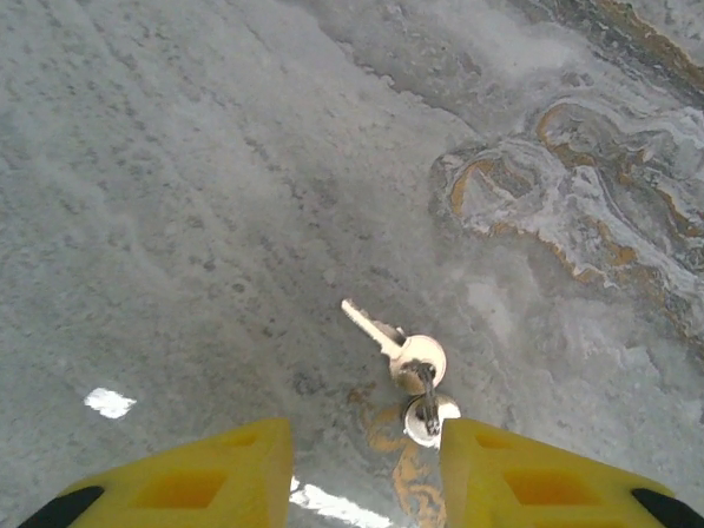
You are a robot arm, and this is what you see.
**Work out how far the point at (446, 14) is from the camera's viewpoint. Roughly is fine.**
It's about 11 cm away.

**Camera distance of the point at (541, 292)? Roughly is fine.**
Approximately 11 cm.

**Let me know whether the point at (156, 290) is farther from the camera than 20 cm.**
no

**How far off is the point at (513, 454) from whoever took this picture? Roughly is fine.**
7 cm, roughly.

